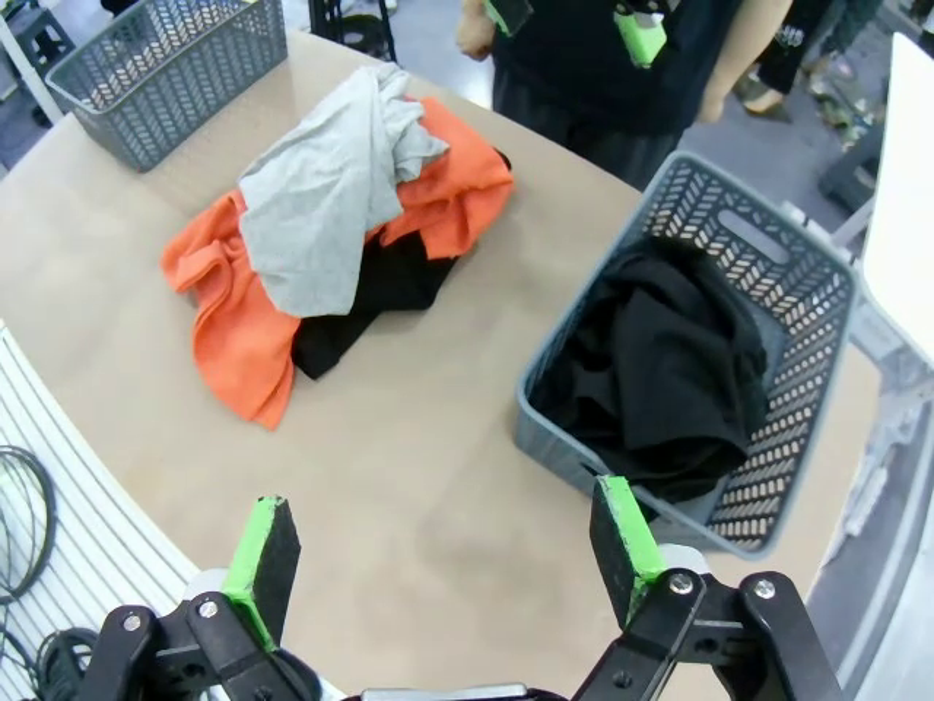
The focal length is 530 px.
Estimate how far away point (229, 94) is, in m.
0.61
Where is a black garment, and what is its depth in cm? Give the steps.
Position in the image: (400, 281)
Edges: (312, 377), (423, 246)
Apparent size = sqrt((423 - 312)**2 + (377 - 246)**2) = 172 px
Physical size ~ 16.1 cm
Depth = focal length * physical size / apparent size = 530 * 16.1 / 172 = 49.6 cm
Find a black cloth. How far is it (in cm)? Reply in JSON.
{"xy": [653, 383], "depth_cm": 31.9}
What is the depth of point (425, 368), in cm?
48.8
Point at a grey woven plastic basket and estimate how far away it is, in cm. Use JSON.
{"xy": [156, 73], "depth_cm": 47.7}
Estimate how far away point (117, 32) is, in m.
0.54
